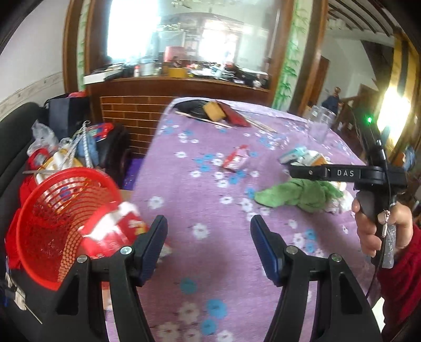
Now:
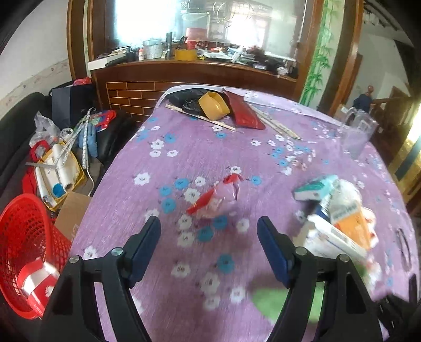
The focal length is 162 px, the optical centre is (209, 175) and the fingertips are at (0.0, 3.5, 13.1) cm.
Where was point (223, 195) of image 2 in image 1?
[241, 155]
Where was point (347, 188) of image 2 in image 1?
[314, 154]
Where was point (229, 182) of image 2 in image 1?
[242, 148]
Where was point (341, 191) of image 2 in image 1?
[310, 156]
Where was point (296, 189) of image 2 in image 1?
[280, 157]
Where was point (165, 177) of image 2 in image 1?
[196, 154]
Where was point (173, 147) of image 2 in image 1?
[194, 138]
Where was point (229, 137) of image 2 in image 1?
[229, 131]
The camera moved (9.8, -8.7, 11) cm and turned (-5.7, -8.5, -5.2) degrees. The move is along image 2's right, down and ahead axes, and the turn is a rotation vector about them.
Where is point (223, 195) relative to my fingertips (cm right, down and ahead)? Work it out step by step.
Same point in image 1: (241, 155)
Lens distortion: small
Without the rotation = (241, 155) rotated by (5.7, 8.5, 5.2) degrees = (270, 141)
Disparity in y = 141 - 195 = -54 px
Pixels from centre = 141 - 175 = -34 px
Depth = (focal length * move down - pixels from centre * move ahead) / disparity = (162 * (-8.7) - (-34) * 11) / (-54) = (-1409.4 - (-374)) / (-54) = -1035.4 / (-54) = 19.2 cm
Right of the camera = (x - centre x) * depth / focal length = (223 - 209) * 19.2 / 162 = 1.7 cm
Down from the camera = (y - centre y) * depth / focal length = (195 - 175) * 19.2 / 162 = 2.4 cm
Offset = (right, down, depth) - fingertips = (1.7, 2.4, 19.2) - (0.0, 3.5, 13.1) = (1.7, -1.1, 6.1) cm
If I closed now, would that point be between the fingertips? no
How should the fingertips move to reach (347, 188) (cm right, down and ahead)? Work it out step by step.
Same point in image 1: (314, 154)
Lens distortion: too large to triangulate
Estimated depth ≈ 21.0 cm
Right of the camera ≈ 24.9 cm
Down from the camera ≈ 2.2 cm
Offset = (right, down, depth) - fingertips = (24.9, 2.2, 21.0) - (0.0, 3.5, 13.1) = (24.9, -1.3, 7.9) cm
If I closed now, would that point be between the fingertips? no
